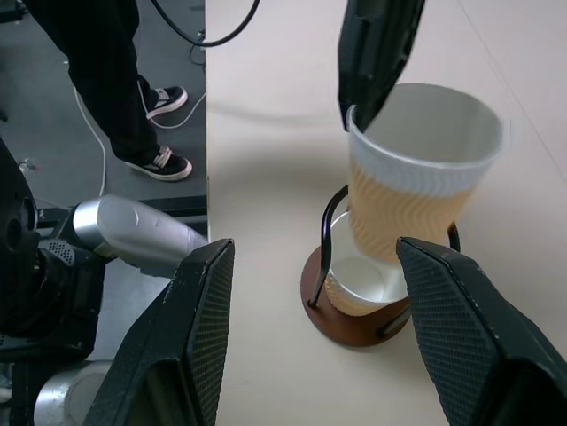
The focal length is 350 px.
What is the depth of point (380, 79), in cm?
15.5
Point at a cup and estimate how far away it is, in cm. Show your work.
Position in the image: (406, 190)
Endpoints: (350, 174), (483, 173)
Apparent span = √((483 − 350)² + (174 − 173)²) = 133 px
Real span ≈ 5.8 cm
Distance from the camera = focal length × real span ÷ apparent span = 350 × 5.8 ÷ 133 = 15.3 cm
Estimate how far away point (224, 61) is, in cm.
48.4
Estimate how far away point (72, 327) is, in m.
0.370
